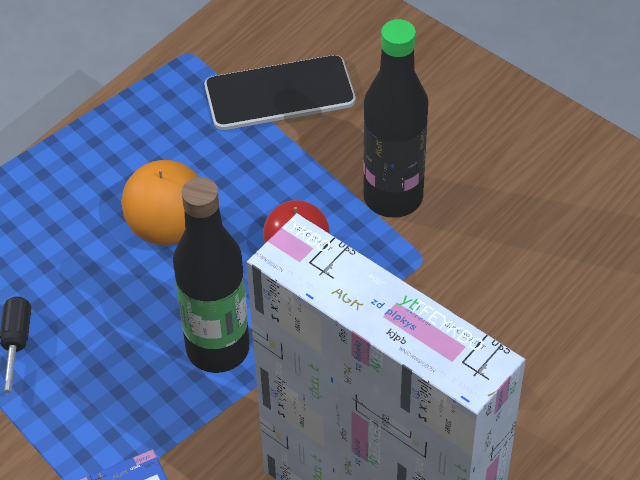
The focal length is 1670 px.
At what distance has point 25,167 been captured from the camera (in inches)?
66.59

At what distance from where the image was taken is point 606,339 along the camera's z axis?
1.555 meters

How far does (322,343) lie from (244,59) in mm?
615

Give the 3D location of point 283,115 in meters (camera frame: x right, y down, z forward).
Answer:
(-0.038, -0.129, 1.719)

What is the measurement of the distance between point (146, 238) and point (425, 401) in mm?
493

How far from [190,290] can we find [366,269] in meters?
0.266

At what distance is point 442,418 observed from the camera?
1.182 metres

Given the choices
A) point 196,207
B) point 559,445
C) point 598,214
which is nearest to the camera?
point 196,207

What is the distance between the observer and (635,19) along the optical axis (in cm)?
304.2

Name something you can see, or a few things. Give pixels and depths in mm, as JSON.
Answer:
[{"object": "box", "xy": [371, 371], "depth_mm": 1208}, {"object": "bottle", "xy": [210, 283], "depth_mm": 1428}]

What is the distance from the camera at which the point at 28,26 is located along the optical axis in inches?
120.27

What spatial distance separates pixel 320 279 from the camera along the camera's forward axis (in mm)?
1215

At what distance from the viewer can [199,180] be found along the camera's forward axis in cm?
138.0

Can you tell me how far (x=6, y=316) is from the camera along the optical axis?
1552mm

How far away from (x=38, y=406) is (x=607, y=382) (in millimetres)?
521

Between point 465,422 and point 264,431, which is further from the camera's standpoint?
point 264,431

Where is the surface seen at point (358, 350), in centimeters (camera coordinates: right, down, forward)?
(2.8, 8.0, 120.0)

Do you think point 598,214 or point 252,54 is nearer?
point 598,214
